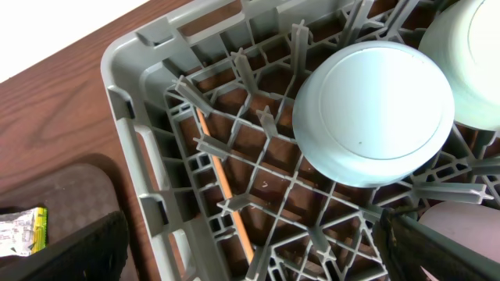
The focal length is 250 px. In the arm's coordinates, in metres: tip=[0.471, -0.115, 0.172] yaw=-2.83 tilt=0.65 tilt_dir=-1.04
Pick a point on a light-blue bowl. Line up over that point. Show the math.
Light-blue bowl: at (373, 113)
Going straight down, the gripper lands at: (275, 206)
Offset right in the image ≈ 0.075 m
Offset up in the image ≈ 0.069 m
Image right, in the arm's axes = (cos(yaw), sin(yaw)) = (cos(-2.83), sin(-2.83)) = (-0.952, -0.307)
Image up, in the arm's axes = (-sin(yaw), cos(yaw)) = (0.307, -0.952)
Move = offset right × image right + offset up × image up = 0.075 × (-0.952, -0.307) + 0.069 × (0.307, -0.952) = (-0.050, -0.089) m
Target = tip + move = (0.471, -0.115) + (-0.050, -0.089) = (0.421, -0.204) m
Length of the move = √((-0.050)² + (-0.089)²) = 0.102 m
Lined up to begin with (within 0.02 m)? 0.102 ≥ 0.02, so no
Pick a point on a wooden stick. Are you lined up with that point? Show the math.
Wooden stick: at (226, 187)
Going straight down, the gripper lands at: (275, 206)
Offset right in the image ≈ -0.048 m
Offset up in the image ≈ 0.018 m
Image right, in the arm's axes = (cos(yaw), sin(yaw)) = (cos(-2.83), sin(-2.83)) = (-0.952, -0.307)
Image up, in the arm's axes = (-sin(yaw), cos(yaw)) = (0.307, -0.952)
Move = offset right × image right + offset up × image up = -0.048 × (-0.952, -0.307) + 0.018 × (0.307, -0.952) = (0.051, -0.002) m
Target = tip + move = (0.471, -0.115) + (0.051, -0.002) = (0.522, -0.117) m
Length of the move = √(0.051² + (-0.002)²) = 0.051 m
Lined up (within 0.02 m)? 0.051 ≥ 0.02, so no
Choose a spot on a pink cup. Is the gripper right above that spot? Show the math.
Pink cup: at (461, 222)
Going straight down, the gripper lands at: (275, 206)
Offset right in the image ≈ 0.140 m
Offset up in the image ≈ -0.006 m
Image right, in the arm's axes = (cos(yaw), sin(yaw)) = (cos(-2.83), sin(-2.83)) = (-0.952, -0.307)
Image up, in the arm's axes = (-sin(yaw), cos(yaw)) = (0.307, -0.952)
Move = offset right × image right + offset up × image up = 0.140 × (-0.952, -0.307) + (-0.006) × (0.307, -0.952) = (-0.135, -0.037) m
Target = tip + move = (0.471, -0.115) + (-0.135, -0.037) = (0.336, -0.152) m
Length of the move = √((-0.135)² + (-0.037)²) = 0.140 m
Lined up (within 0.02 m)? 0.140 ≥ 0.02, so no
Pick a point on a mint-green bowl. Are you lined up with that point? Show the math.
Mint-green bowl: at (480, 63)
Going straight down, the gripper lands at: (275, 206)
Offset right in the image ≈ 0.147 m
Offset up in the image ≈ 0.103 m
Image right, in the arm's axes = (cos(yaw), sin(yaw)) = (cos(-2.83), sin(-2.83)) = (-0.952, -0.307)
Image up, in the arm's axes = (-sin(yaw), cos(yaw)) = (0.307, -0.952)
Move = offset right × image right + offset up × image up = 0.147 × (-0.952, -0.307) + 0.103 × (0.307, -0.952) = (-0.108, -0.143) m
Target = tip + move = (0.471, -0.115) + (-0.108, -0.143) = (0.363, -0.258) m
Length of the move = √((-0.108)² + (-0.143)²) = 0.179 m
Lined up (within 0.02 m)? 0.179 ≥ 0.02, so no
